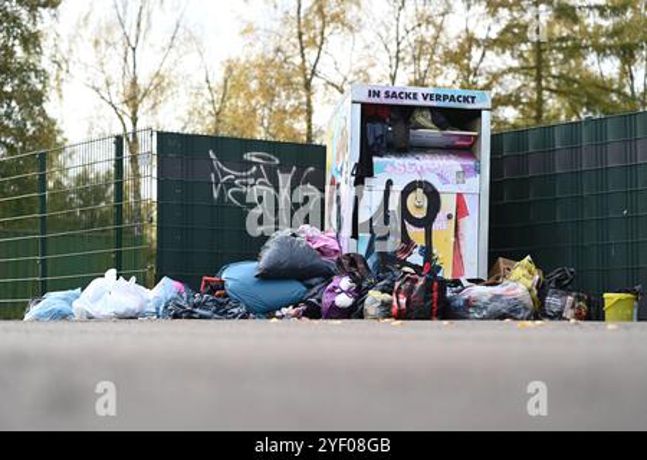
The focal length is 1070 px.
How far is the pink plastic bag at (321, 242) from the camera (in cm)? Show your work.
Opposite edges: (302, 224), (339, 256)
Real size: about 35.2 cm
Apparent size = sqrt((339 - 302)^2 + (256 - 224)^2) = 49 px
Depth = focal length * real size / apparent size = 1070 * 35.2 / 49 = 768.7 cm
